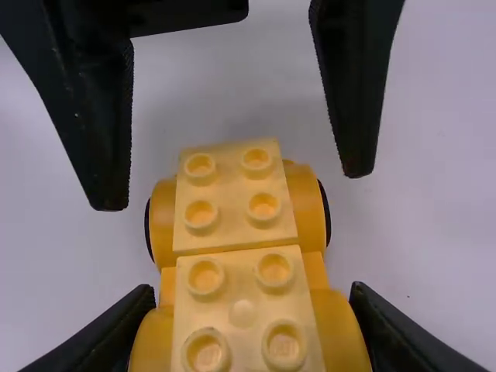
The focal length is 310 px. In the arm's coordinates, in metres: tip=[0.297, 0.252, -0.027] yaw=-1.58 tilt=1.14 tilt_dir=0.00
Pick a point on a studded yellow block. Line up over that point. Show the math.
Studded yellow block: pixel (233, 201)
Where the gripper would land: (251, 300)
Error right in the image: about -0.003 m
Error up in the image: about 0.018 m
Image right, in the arm's axes = (cos(yaw), sin(yaw)) = (cos(-1.58), sin(-1.58)) = (-0.009, -1.000)
Image up, in the arm's axes = (-sin(yaw), cos(yaw)) = (1.000, -0.009)
Move = error right * image right + error up * image up = -0.003 * (-0.009, -1.000) + 0.018 * (1.000, -0.009) = (0.018, 0.003) m
Goal = tip + move = (0.297, 0.252) + (0.018, 0.003) = (0.315, 0.255) m
Length of the move = sqrt(0.018^2 + 0.003^2) = 0.018 m
Lined up before the move (within 0.02 m)? 0.018 < 0.02, so yes
